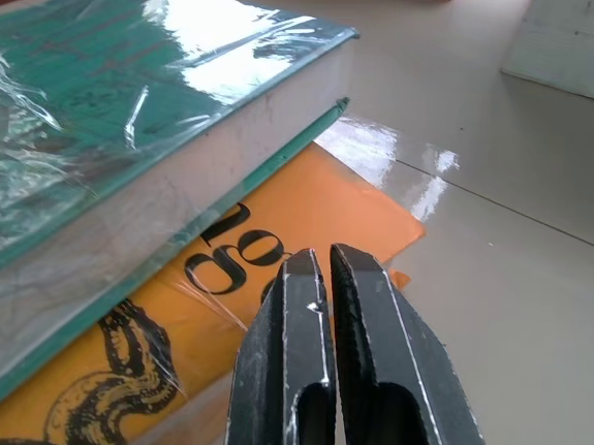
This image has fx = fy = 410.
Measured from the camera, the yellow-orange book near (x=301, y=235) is 4.9 inches away.
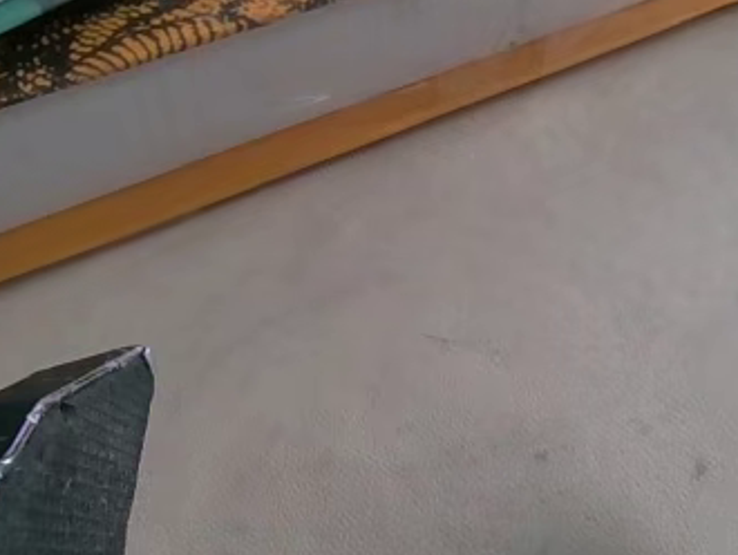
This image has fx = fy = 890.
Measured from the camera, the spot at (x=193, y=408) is 4.8 inches away.
